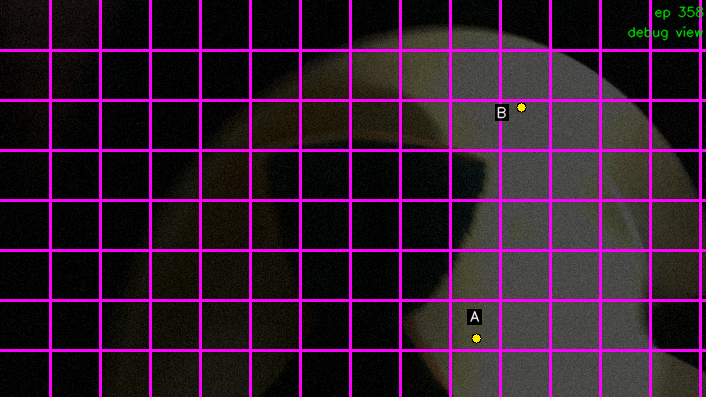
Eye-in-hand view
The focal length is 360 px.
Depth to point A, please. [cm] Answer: 12.0 centimeters
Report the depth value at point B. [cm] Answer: 12.6 centimeters
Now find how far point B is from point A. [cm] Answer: 8.2 centimeters
